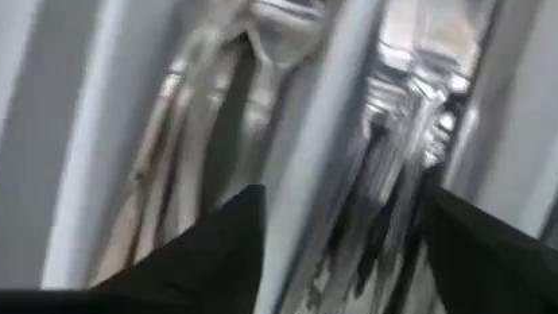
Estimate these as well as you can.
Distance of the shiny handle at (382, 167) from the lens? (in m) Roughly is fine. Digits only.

0.13

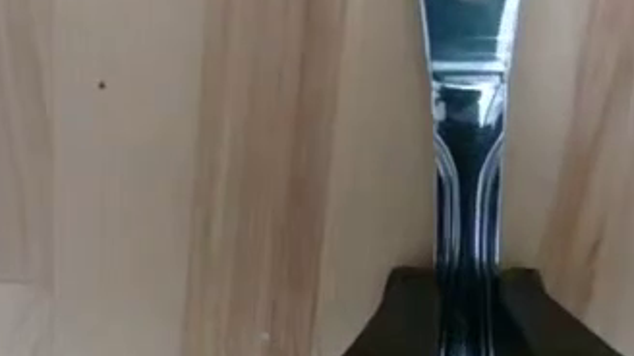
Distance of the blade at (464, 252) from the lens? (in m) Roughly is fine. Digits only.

0.10

